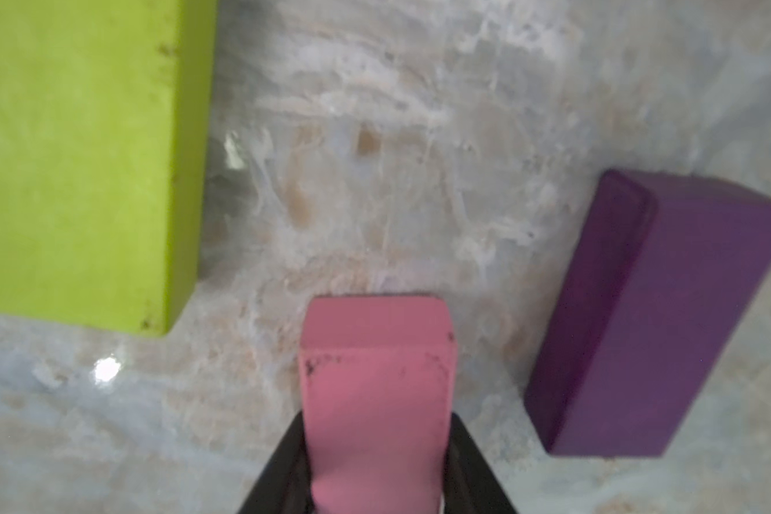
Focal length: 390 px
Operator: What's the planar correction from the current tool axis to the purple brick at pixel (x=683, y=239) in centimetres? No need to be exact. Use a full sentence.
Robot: To line the gripper up with the purple brick, it should move 5 cm right and 5 cm up.
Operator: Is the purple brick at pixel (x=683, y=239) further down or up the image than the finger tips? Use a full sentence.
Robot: In the image, the purple brick at pixel (x=683, y=239) appears further up.
